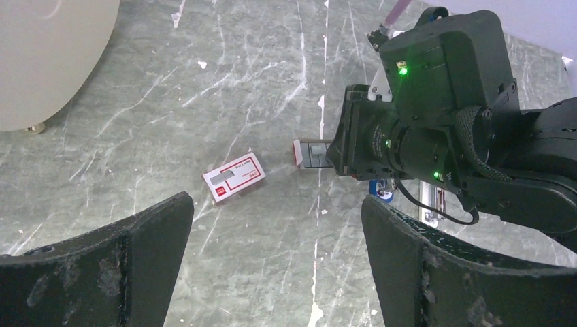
Operator: Which is nearer to the camera, would you say: the point at (199, 32) or the point at (84, 30)?
A: the point at (84, 30) B: the point at (199, 32)
Robot: A
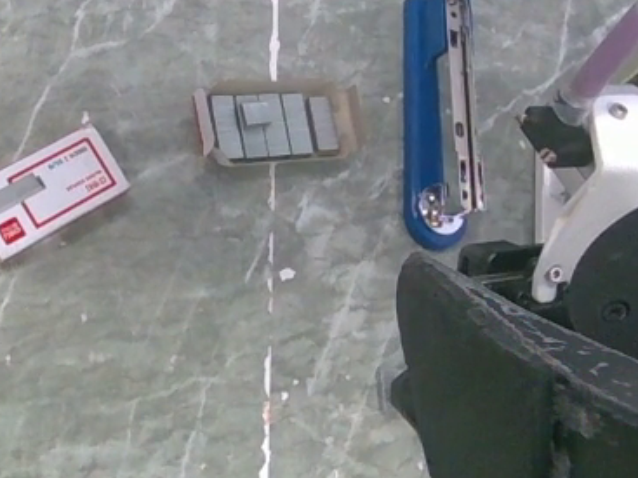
Operator: Which is nearer to the camera, would you say: the point at (485, 99) or the point at (522, 435)?
A: the point at (522, 435) B: the point at (485, 99)
Robot: A
